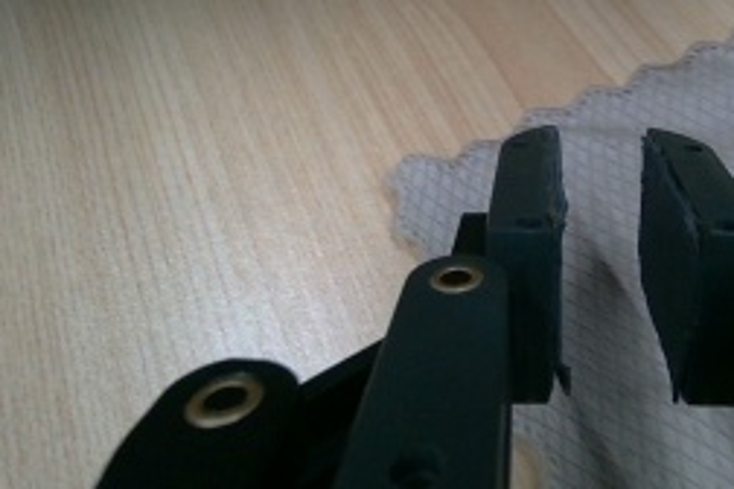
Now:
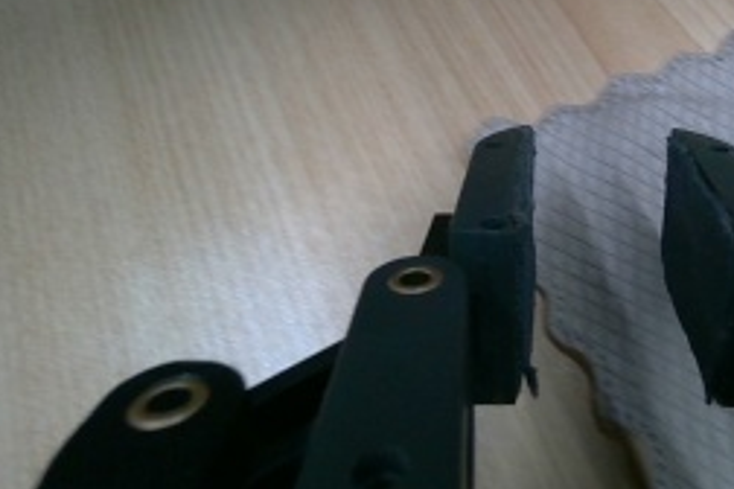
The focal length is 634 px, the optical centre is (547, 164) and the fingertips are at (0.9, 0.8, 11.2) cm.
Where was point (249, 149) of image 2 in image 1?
[187, 187]
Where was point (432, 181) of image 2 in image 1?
[356, 214]
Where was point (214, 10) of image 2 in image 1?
[159, 54]
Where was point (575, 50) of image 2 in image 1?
[495, 87]
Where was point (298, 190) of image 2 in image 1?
[232, 225]
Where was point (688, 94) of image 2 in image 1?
[598, 126]
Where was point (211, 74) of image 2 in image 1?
[154, 116]
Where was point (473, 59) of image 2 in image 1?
[399, 97]
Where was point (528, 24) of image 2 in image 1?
[452, 63]
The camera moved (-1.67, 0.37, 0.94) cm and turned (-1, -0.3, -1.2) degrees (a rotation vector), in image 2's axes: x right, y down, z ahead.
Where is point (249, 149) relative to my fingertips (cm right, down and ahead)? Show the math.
Same point in image 1: (187, 187)
Lens distortion: small
Without the rotation = (187, 187) rotated by (1, 0.3, 1.2) degrees = (191, 168)
Shift in x = 191 − 249 = -58 px
Pixels from centre = 191 − 547 = -356 px
Depth = (focal length × move right − pixels from centre × move ahead) / shift = (634 × (-1.67) − (-356) × 0.94) / (-58) = (-1058.78 − (-334.64)) / (-58) = -724.14 / (-58) = 12.5 cm
Right of the camera = (x − centre x) × depth / focal length = (249 − 547) × 12.5 / 634 = -5.9 cm
Down from the camera = (y − centre y) × depth / focal length = (149 − 164) × 12.5 / 634 = -0.3 cm
Offset = (right, down, depth) − fingertips = (-5.9, -0.3, 12.5) − (0.9, 0.8, 11.2) = (-6.8, -1.1, 1.3) cm
Between the fingers? no
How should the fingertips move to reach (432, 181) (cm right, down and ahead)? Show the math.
Same point in image 1: (356, 214)
Lens distortion: small
Without the rotation = (356, 214) rotated by (1, 0.3, 1.2) degrees = (359, 199)
Shift in x = 359 − 432 = -73 px
Pixels from centre = 359 − 547 = -188 px
Depth = (focal length × move right − pixels from centre × move ahead) / shift = (634 × (-1.67) − (-188) × 0.94) / (-73) = (-1058.78 − (-176.72)) / (-73) = -882.06 / (-73) = 12.1 cm
Right of the camera = (x − centre x) × depth / focal length = (432 − 547) × 12.1 / 634 = -2.2 cm
Down from the camera = (y − centre y) × depth / focal length = (181 − 164) × 12.1 / 634 = 0.3 cm
Offset = (right, down, depth) − fingertips = (-2.2, 0.3, 12.1) − (0.9, 0.8, 11.2) = (-3.1, -0.5, 0.9) cm
Between the fingers? maybe
